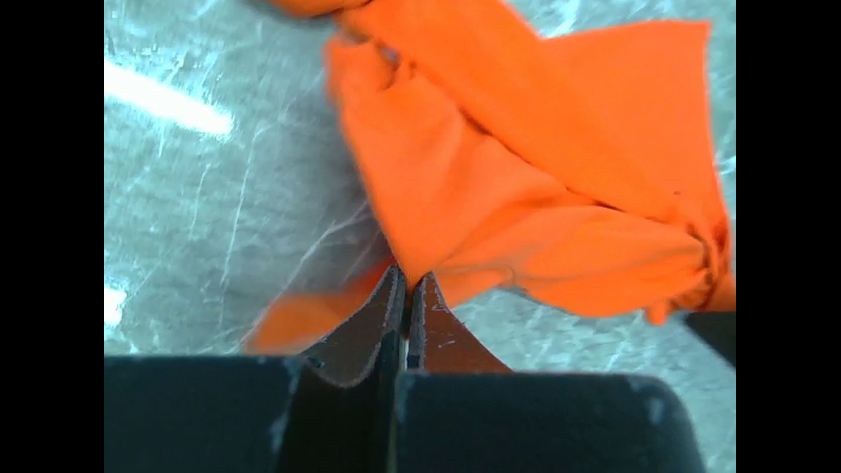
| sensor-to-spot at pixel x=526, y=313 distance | 38.4 cm |
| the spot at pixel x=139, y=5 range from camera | 25.0 cm |
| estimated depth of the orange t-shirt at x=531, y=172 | 32.3 cm |
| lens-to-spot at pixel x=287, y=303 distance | 29.9 cm |
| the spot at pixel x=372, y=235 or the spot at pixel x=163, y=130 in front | the spot at pixel x=163, y=130 |
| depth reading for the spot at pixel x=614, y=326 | 43.1 cm |
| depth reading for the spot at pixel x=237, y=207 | 28.1 cm |
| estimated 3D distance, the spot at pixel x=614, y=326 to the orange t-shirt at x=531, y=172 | 19.8 cm |
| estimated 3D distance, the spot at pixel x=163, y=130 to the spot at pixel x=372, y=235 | 13.8 cm |
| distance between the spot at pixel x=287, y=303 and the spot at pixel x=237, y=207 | 6.8 cm |
